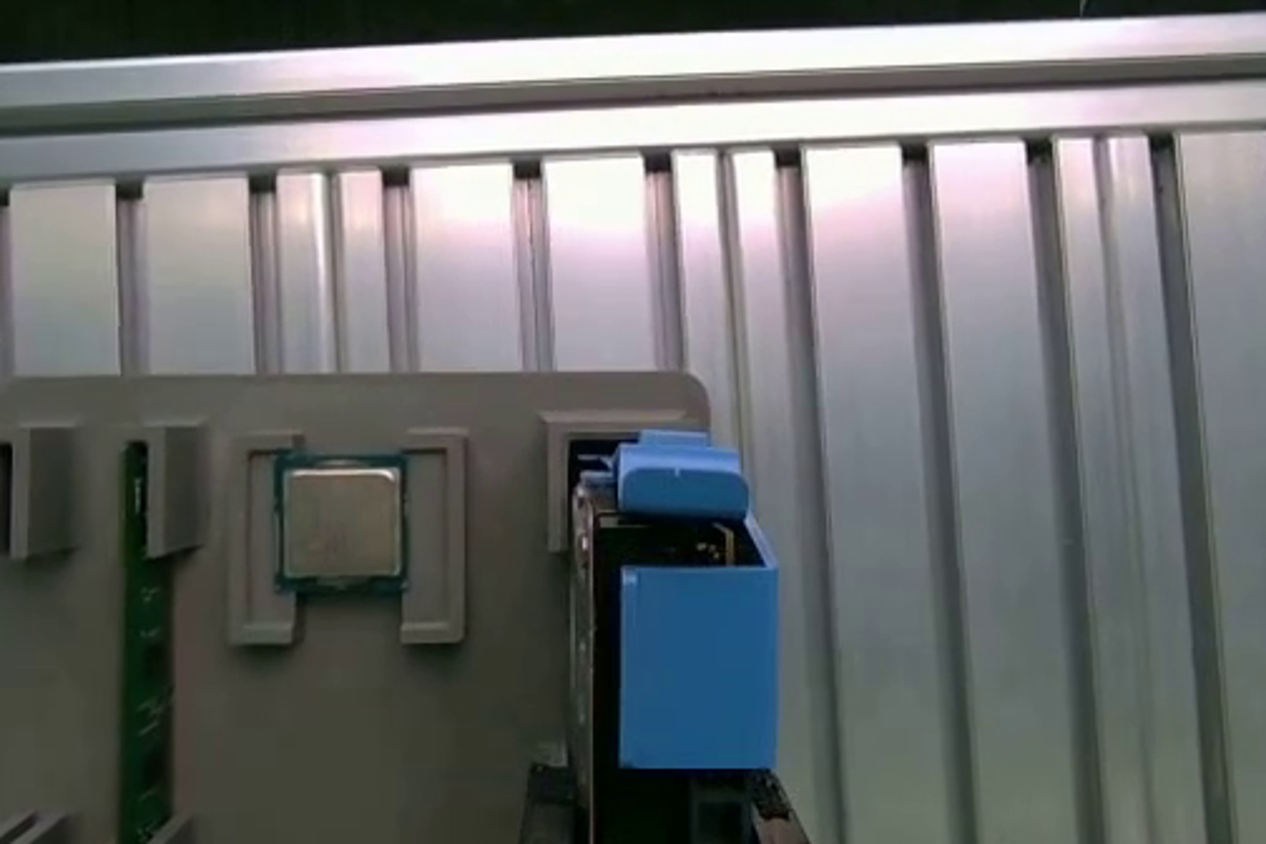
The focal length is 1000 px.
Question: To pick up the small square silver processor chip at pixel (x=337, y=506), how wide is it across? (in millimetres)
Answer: To fit around the small square silver processor chip at pixel (x=337, y=506), the fingers should spread 33 mm.

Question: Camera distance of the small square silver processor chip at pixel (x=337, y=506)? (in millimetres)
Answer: The estimated depth of the small square silver processor chip at pixel (x=337, y=506) from the camera is 268 mm.

